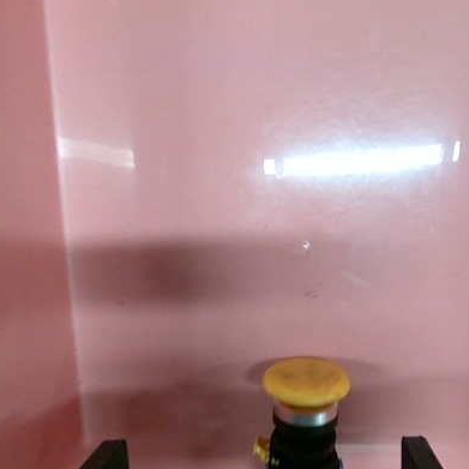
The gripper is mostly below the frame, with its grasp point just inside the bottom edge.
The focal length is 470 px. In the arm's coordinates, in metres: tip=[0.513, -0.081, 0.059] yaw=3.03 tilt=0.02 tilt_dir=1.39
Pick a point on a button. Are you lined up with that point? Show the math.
Button: at (305, 452)
Where the gripper would land: (270, 406)
Offset right in the picture ≈ 0.014 m
Offset up in the picture ≈ -0.022 m
Picture right, in the arm's axes = (cos(yaw), sin(yaw)) = (cos(3.03), sin(3.03)) = (-0.994, 0.111)
Picture up, in the arm's axes = (-sin(yaw), cos(yaw)) = (-0.111, -0.994)
Move = offset right * picture right + offset up * picture up = 0.014 * (-0.994, 0.111) + (-0.022) * (-0.111, -0.994) = (-0.011, 0.023) m
Goal = tip + move = (0.513, -0.081) + (-0.011, 0.023) = (0.502, -0.058) m
Distance to move = sqrt((-0.011)^2 + 0.023^2) = 0.025 m
Lined up (within 0.02 m)? 0.025 >= 0.02, so no
